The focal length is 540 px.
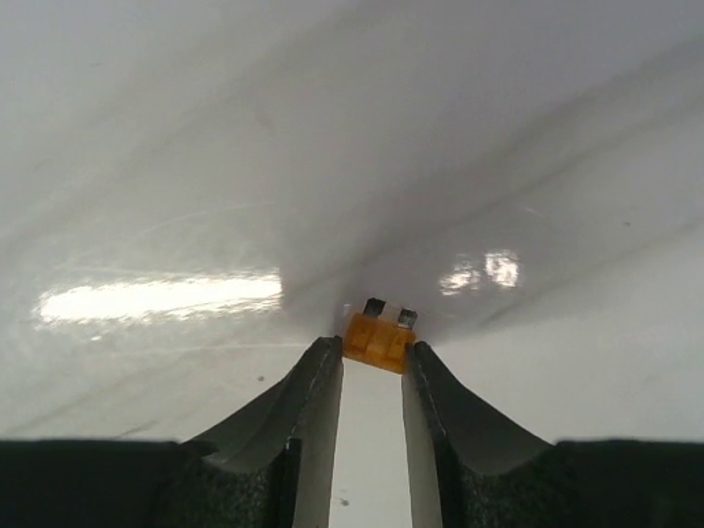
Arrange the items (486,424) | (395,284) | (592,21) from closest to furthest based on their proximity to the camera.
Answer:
1. (486,424)
2. (592,21)
3. (395,284)

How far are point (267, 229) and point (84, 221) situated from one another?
46 mm

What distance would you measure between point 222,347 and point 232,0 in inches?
3.55

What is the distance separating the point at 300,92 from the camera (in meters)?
0.124

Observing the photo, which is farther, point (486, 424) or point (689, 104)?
point (689, 104)

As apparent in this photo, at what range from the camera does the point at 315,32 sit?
118 millimetres

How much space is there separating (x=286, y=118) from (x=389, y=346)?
65mm

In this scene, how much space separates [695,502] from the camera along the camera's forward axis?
0.030 meters

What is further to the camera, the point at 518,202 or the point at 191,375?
the point at 191,375

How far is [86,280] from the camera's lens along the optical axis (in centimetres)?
14.8

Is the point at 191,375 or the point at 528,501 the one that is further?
the point at 191,375

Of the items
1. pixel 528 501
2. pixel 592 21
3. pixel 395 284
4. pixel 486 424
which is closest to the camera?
pixel 528 501

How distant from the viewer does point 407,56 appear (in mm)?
120

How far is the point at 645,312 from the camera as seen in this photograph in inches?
5.87

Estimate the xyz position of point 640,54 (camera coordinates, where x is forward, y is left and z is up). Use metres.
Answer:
(0.118, -0.065, 0.047)

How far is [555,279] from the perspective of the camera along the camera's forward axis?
14.5 cm

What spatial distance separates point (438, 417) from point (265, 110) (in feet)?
0.260

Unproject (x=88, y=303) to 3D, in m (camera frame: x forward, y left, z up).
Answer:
(0.151, 0.073, -0.011)

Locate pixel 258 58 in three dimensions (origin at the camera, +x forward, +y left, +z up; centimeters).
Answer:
(12.1, 2.0, 4.5)

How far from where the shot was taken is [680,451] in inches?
1.25

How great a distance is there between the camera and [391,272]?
0.145 metres

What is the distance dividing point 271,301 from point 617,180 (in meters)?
0.095

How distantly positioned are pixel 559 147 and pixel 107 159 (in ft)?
0.355
